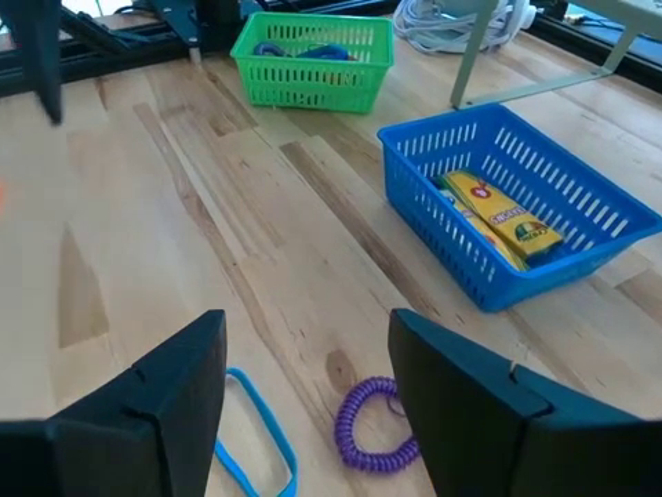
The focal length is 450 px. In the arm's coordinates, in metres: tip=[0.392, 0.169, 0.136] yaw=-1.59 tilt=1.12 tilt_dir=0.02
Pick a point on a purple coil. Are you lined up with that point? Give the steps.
Purple coil: pixel (385, 463)
Spot straight below the gripper: (320, 494)
Gap right in the picture: about 0.033 m
Gap up in the picture: about 0.013 m
Picture right, in the arm's axes = (cos(yaw), sin(yaw)) = (cos(-1.59), sin(-1.59)) = (-0.019, -1.000)
Picture up, in the arm's axes = (-sin(yaw), cos(yaw)) = (1.000, -0.019)
Move = gap right * picture right + gap up * picture up = 0.033 * (-0.019, -1.000) + 0.013 * (1.000, -0.019) = (0.012, -0.033) m
Target = tip + move = (0.392, 0.169) + (0.012, -0.033) = (0.404, 0.136) m
Distance to move = sqrt(0.012^2 + (-0.033)^2) = 0.035 m
Lined up (within 0.02 m)? 0.035 >= 0.02, so no
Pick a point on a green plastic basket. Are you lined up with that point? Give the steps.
Green plastic basket: pixel (334, 84)
Spot straight below the gripper: (320, 494)
Gap right in the picture: about 0.036 m
Gap up in the picture: about 0.348 m
Picture right, in the arm's axes = (cos(yaw), sin(yaw)) = (cos(-1.59), sin(-1.59)) = (-0.019, -1.000)
Picture up, in the arm's axes = (-sin(yaw), cos(yaw)) = (1.000, -0.019)
Move = gap right * picture right + gap up * picture up = 0.036 * (-0.019, -1.000) + 0.348 * (1.000, -0.019) = (0.347, -0.043) m
Target = tip + move = (0.392, 0.169) + (0.347, -0.043) = (0.739, 0.126) m
Distance to move = sqrt(0.347^2 + (-0.043)^2) = 0.350 m
Lined up (within 0.02 m)? 0.350 >= 0.02, so no
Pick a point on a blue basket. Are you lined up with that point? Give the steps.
Blue basket: pixel (480, 140)
Spot straight below the gripper: (320, 494)
Gap right in the picture: about 0.147 m
Gap up in the picture: about 0.252 m
Picture right, in the arm's axes = (cos(yaw), sin(yaw)) = (cos(-1.59), sin(-1.59)) = (-0.019, -1.000)
Picture up, in the arm's axes = (-sin(yaw), cos(yaw)) = (1.000, -0.019)
Move = gap right * picture right + gap up * picture up = 0.147 * (-0.019, -1.000) + 0.252 * (1.000, -0.019) = (0.249, -0.152) m
Target = tip + move = (0.392, 0.169) + (0.249, -0.152) = (0.641, 0.017) m
Distance to move = sqrt(0.249^2 + (-0.152)^2) = 0.292 m
Lined up (within 0.02 m)? 0.292 >= 0.02, so no
